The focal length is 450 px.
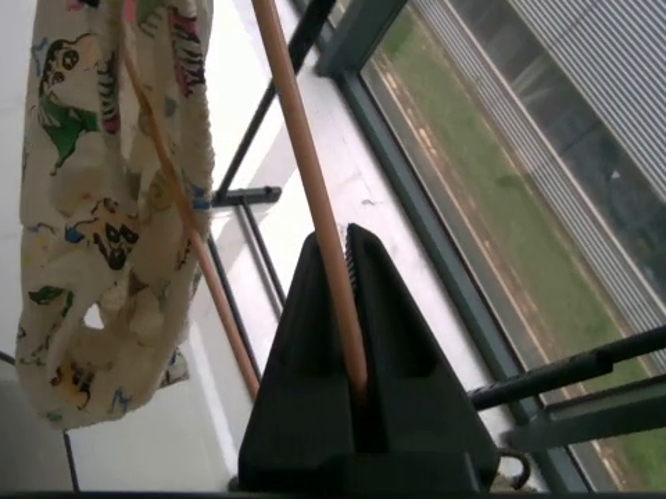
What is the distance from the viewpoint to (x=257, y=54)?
1699mm

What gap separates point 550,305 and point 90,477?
1.261 m

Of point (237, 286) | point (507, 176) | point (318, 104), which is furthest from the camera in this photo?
point (318, 104)

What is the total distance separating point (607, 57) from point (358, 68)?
36.01 inches

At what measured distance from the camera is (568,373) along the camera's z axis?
540 mm

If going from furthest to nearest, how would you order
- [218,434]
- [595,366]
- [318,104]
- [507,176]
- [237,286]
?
1. [318,104]
2. [507,176]
3. [237,286]
4. [218,434]
5. [595,366]

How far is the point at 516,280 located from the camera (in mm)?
1436

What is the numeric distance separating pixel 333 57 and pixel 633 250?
1.215 m

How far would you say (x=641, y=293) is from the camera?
1189 millimetres

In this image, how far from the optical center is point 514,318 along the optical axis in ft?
4.767

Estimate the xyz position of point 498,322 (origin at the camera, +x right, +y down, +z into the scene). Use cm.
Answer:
(53.7, 23.6, 149.3)

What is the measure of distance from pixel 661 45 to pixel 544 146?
1.102 feet

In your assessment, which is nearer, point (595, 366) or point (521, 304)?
point (595, 366)

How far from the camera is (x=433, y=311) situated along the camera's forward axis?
4.826 ft

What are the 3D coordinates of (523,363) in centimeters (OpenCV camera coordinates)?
(59.5, 35.8, 144.0)

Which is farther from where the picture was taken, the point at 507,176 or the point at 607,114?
the point at 507,176

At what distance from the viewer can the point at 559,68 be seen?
127.2cm

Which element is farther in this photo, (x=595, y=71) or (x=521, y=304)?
(x=521, y=304)

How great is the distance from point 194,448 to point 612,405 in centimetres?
97.6

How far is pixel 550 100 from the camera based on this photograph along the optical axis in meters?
1.304

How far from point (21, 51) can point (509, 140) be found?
4.752 ft

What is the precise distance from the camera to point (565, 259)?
1319 millimetres

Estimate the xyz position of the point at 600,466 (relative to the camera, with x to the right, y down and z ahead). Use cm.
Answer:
(74.6, 60.8, 129.5)
